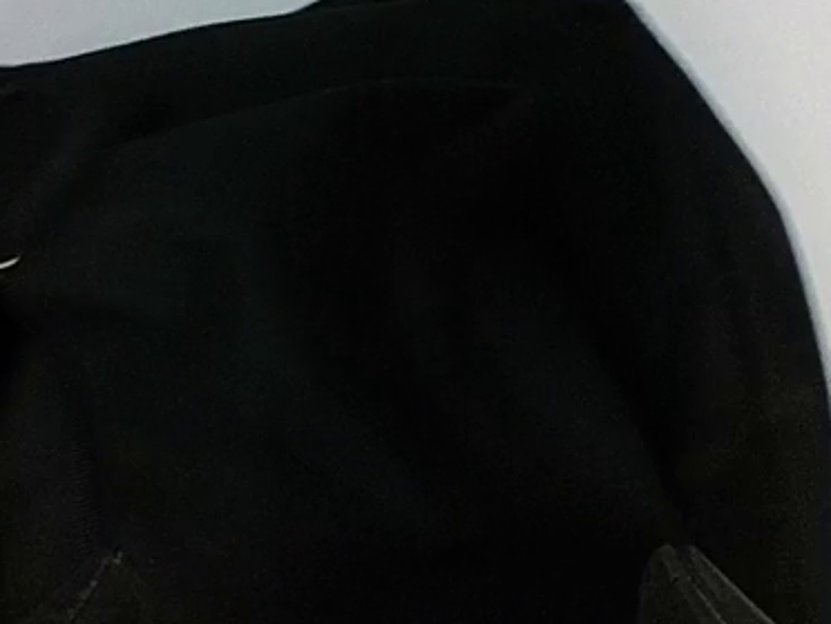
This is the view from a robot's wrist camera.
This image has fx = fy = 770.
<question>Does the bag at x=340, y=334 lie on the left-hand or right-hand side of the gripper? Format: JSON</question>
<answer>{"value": "left"}</answer>
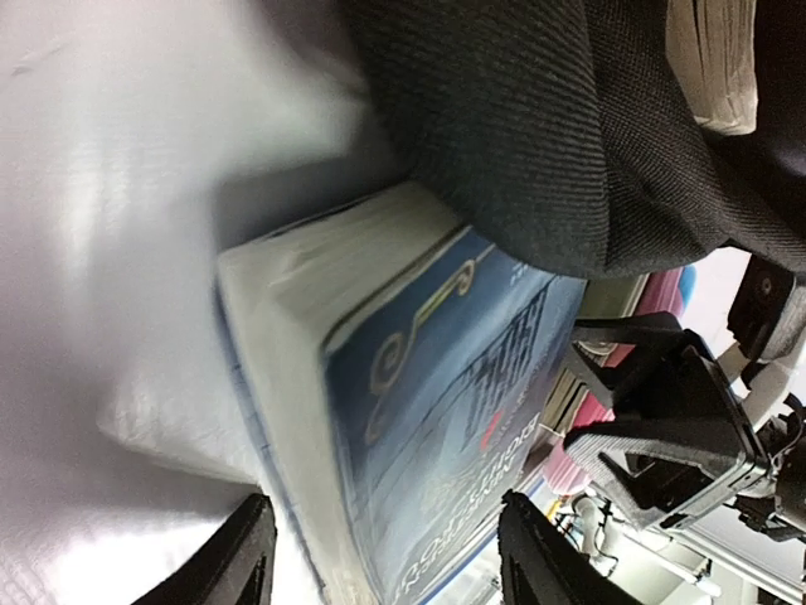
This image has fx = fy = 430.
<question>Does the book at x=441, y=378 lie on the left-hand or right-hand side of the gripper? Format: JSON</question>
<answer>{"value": "right"}</answer>
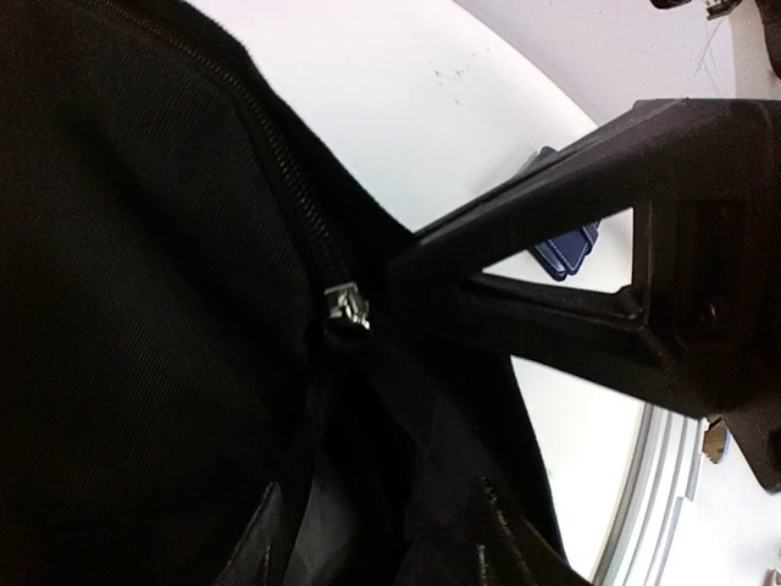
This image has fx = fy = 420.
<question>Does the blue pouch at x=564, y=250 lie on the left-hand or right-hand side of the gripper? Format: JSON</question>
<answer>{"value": "right"}</answer>
